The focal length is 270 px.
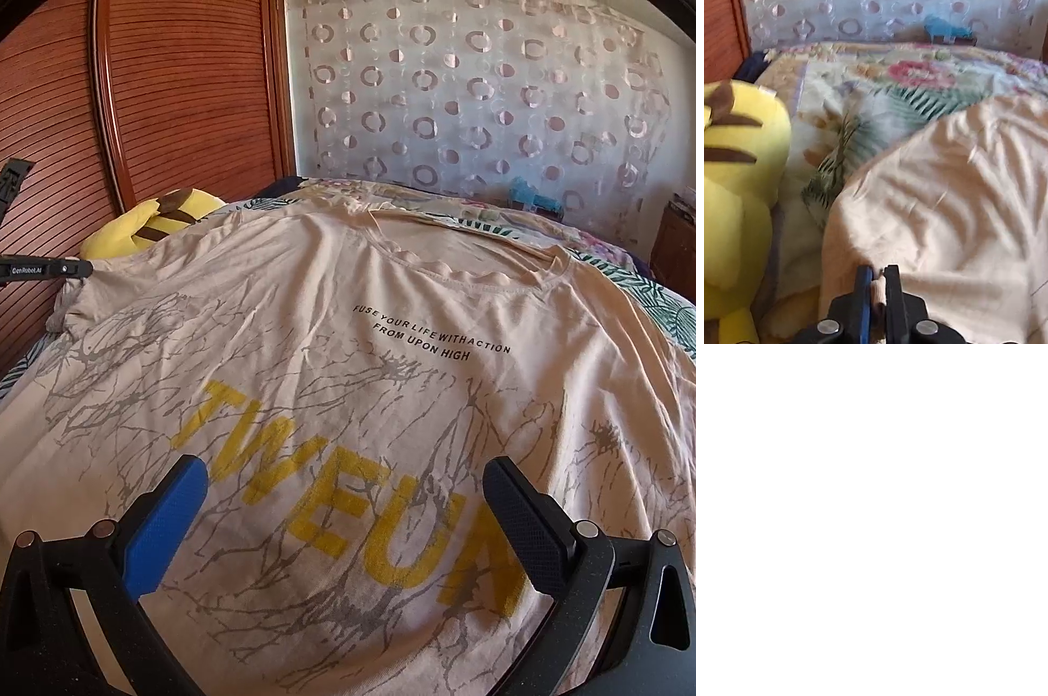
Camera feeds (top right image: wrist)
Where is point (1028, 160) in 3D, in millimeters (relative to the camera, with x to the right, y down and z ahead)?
(143, -15, 232)

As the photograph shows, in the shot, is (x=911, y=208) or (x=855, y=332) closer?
(x=855, y=332)

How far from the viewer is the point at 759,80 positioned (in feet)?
2.657

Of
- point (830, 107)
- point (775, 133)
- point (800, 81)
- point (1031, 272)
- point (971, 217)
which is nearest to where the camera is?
point (1031, 272)

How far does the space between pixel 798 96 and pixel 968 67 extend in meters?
0.718

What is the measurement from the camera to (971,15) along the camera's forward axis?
167.9 centimetres

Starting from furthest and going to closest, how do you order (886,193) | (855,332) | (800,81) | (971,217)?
(800,81) > (886,193) > (971,217) > (855,332)

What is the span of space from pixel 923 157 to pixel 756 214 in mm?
235

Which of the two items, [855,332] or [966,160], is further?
[966,160]

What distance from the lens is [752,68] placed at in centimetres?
89.8

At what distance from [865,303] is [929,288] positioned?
0.071 meters

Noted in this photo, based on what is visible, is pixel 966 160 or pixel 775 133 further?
pixel 775 133

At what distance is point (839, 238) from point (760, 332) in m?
0.276

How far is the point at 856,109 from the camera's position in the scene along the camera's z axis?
0.297 meters

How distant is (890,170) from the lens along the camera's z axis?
0.221 m

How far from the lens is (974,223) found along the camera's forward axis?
179 millimetres

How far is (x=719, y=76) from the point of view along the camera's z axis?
750 millimetres

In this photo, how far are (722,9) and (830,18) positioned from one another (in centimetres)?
110.3

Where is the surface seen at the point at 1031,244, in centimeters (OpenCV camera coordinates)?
(10.7, 4.7, 16.4)

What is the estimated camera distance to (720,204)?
0.875ft

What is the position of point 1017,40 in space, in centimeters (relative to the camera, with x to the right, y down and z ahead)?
(108.3, -106.2, 177.7)

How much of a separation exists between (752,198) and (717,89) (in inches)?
6.92

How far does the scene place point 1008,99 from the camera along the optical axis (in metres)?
0.302
